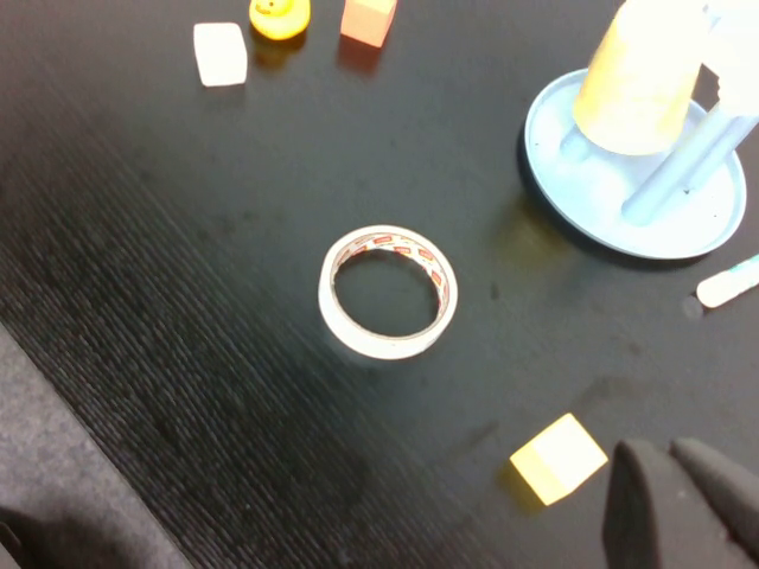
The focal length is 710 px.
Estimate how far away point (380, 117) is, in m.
0.56
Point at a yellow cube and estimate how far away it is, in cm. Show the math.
Pixel: (556, 456)
Edges: (529, 483), (589, 435)
Size in pixels = √((589 - 529)² + (483 - 435)²) = 77 px
True size ≈ 4.7 cm
Distance from the camera = focal length × true size / size in pixels = 710 × 4.7 / 77 = 43.3 cm
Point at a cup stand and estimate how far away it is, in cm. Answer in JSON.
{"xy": [617, 227], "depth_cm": 56.6}
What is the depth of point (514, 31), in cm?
64.1
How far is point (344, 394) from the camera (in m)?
0.45
